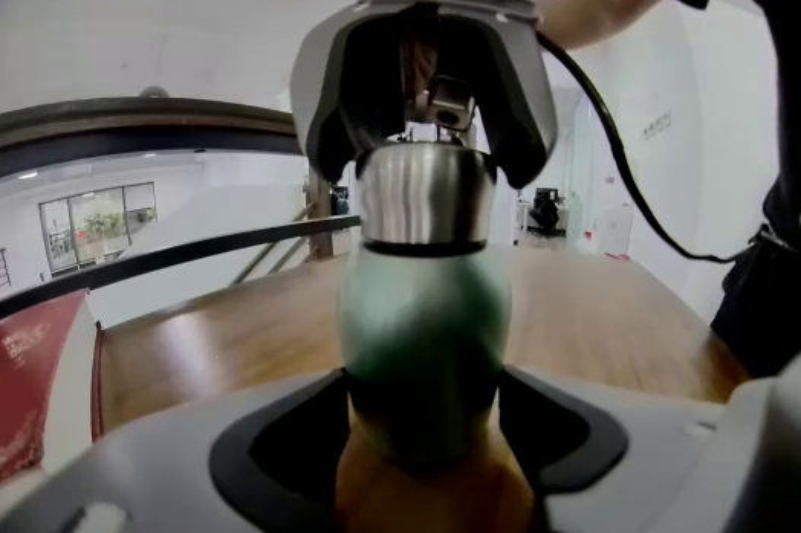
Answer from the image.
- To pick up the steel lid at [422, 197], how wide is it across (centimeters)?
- I'd estimate 4.8 cm.
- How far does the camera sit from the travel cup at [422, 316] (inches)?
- Its depth is about 2.9 in.
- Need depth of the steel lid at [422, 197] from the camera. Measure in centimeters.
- Approximately 7.1 cm.
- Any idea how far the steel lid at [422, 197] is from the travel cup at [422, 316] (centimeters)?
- approx 3.8 cm
